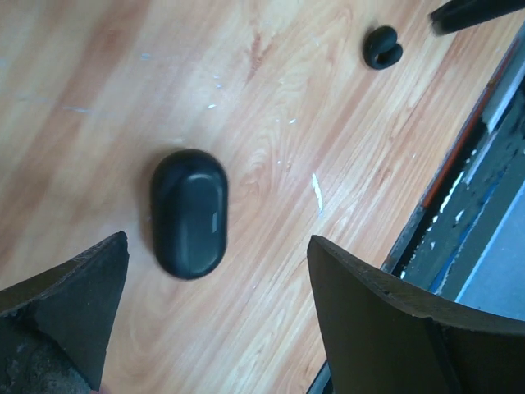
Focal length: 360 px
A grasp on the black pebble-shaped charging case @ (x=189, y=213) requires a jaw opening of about 37 millimeters.
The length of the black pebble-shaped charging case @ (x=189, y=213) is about 65 millimeters.
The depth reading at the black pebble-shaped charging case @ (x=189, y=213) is 165 millimeters.
